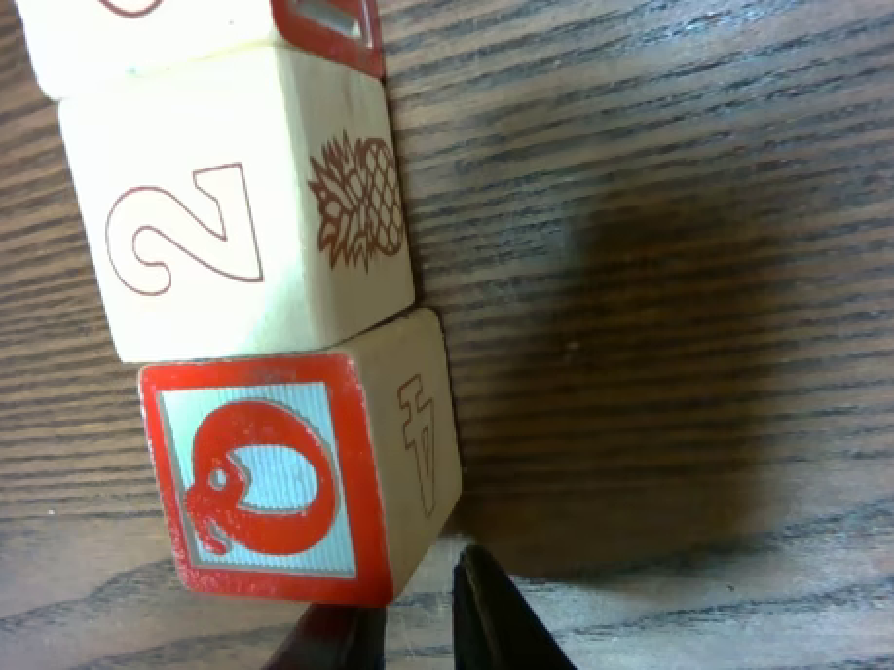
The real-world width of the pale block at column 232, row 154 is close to 38mm.
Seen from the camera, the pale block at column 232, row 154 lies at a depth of 63mm.
